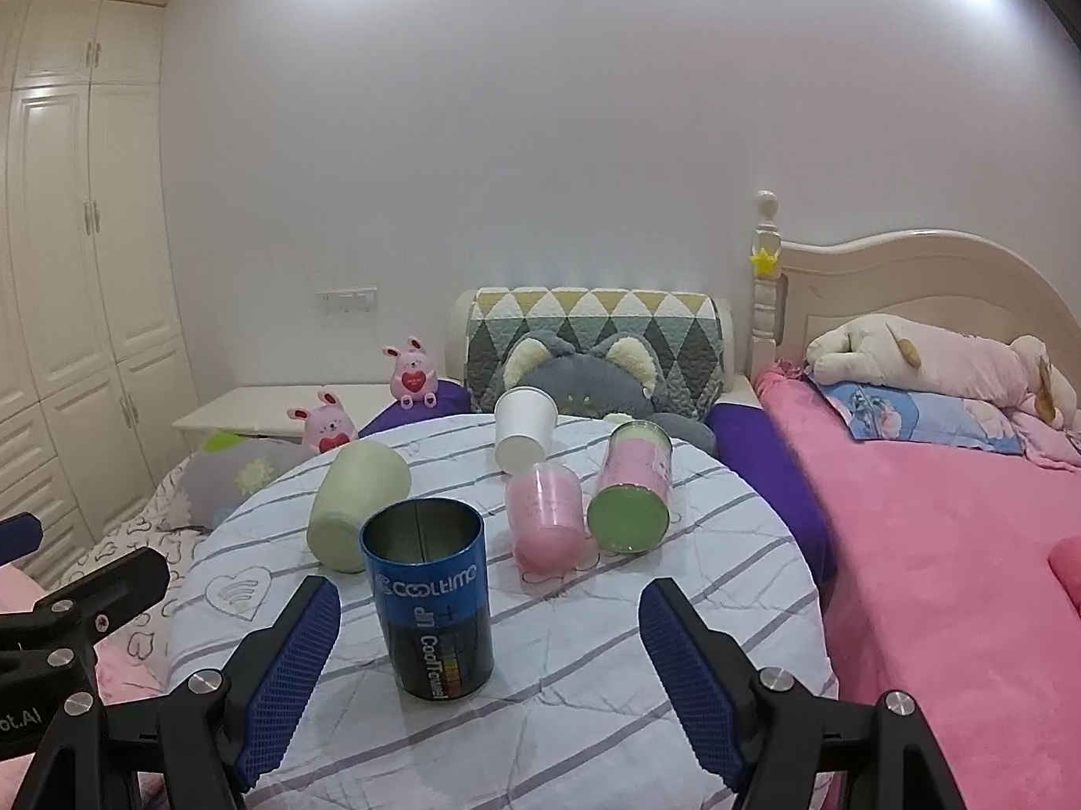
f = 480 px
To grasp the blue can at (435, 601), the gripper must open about 0.060 meters.
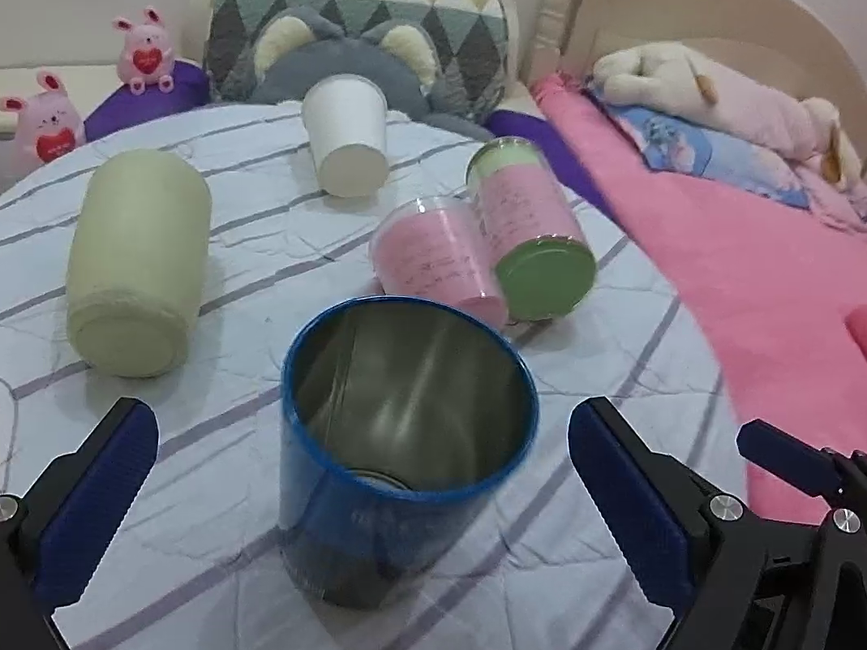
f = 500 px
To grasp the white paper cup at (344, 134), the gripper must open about 0.059 meters.
